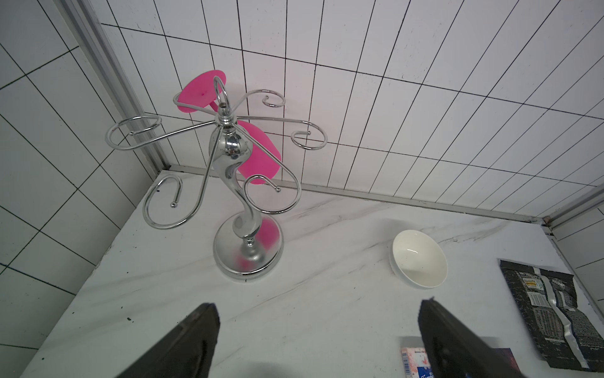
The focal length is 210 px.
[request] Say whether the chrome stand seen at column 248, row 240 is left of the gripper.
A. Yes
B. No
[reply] A
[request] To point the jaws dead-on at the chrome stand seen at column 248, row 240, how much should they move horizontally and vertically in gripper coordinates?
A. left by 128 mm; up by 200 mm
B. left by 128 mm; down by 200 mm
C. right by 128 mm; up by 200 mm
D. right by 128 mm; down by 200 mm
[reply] B
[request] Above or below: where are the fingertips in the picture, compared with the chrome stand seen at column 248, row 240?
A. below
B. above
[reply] A
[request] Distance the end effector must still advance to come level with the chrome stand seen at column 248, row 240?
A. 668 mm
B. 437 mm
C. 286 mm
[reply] C
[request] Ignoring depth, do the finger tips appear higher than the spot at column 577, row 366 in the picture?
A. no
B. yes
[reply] B
